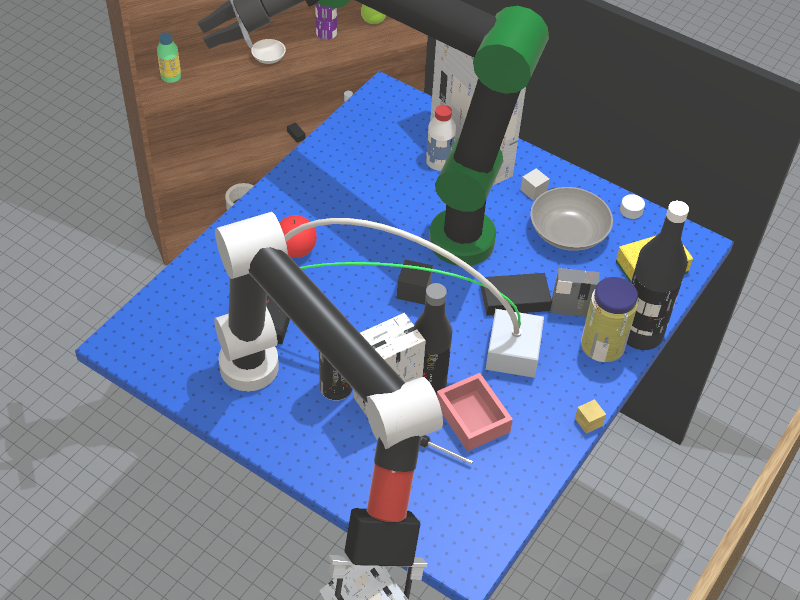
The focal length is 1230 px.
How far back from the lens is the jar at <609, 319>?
193 centimetres
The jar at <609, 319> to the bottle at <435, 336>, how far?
29 centimetres
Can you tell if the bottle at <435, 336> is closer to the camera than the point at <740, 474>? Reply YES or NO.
YES
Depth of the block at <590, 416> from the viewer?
192 centimetres
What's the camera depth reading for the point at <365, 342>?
160 centimetres
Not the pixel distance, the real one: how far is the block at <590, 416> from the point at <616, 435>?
115 centimetres
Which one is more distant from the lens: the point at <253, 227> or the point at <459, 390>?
the point at <459, 390>
